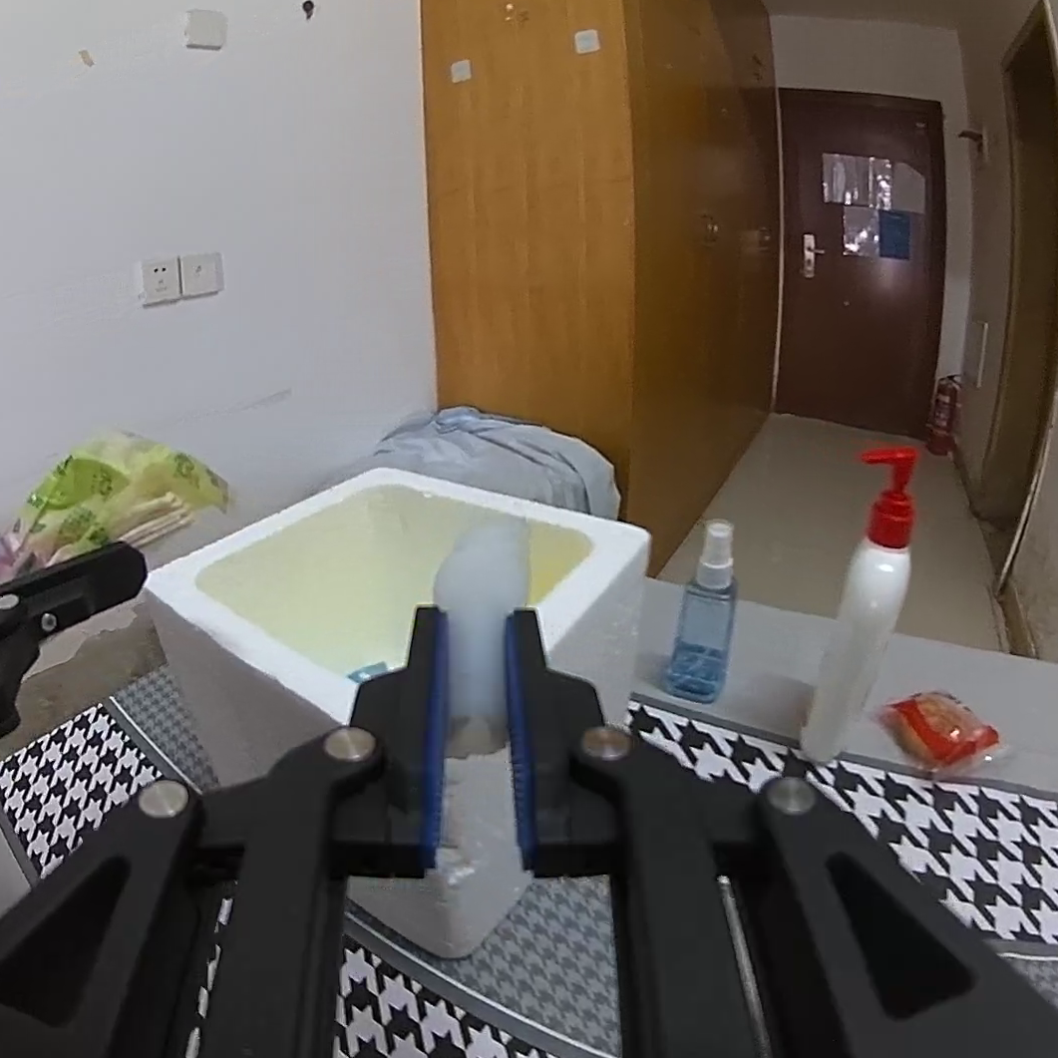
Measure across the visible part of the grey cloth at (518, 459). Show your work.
Actual size ~ 60.2 cm
Endpoints: (380, 443), (614, 471)
Size in the image = sqrt((614 - 380)**2 + (471 - 443)**2) = 236 px
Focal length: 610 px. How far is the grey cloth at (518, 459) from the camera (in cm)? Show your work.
Depth = focal length * actual size / size in the image = 610 * 60.2 / 236 = 155.6 cm
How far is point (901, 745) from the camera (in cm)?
30.4
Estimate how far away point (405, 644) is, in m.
0.394
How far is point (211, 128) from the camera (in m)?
1.004
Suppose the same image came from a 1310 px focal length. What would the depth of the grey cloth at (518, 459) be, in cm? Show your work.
Depth = focal length * actual size / size in the image = 1310 * 60.2 / 236 = 334.2 cm
